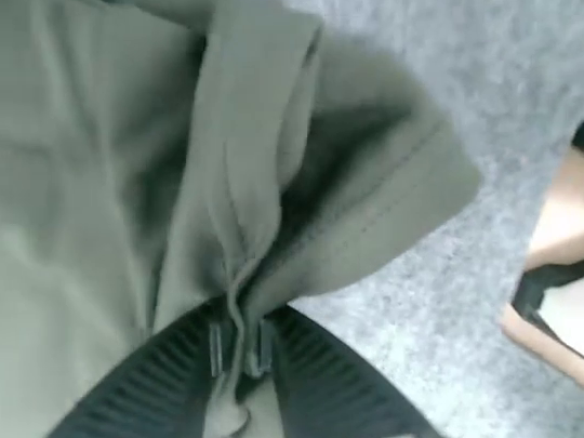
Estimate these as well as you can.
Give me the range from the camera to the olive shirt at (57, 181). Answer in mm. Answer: 133 mm.
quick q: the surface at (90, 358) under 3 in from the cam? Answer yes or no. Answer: No.
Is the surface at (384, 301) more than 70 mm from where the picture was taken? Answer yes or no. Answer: Yes.
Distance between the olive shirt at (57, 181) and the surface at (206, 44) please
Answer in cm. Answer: 5.6 cm.
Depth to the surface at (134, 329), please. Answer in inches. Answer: 6.0 in.
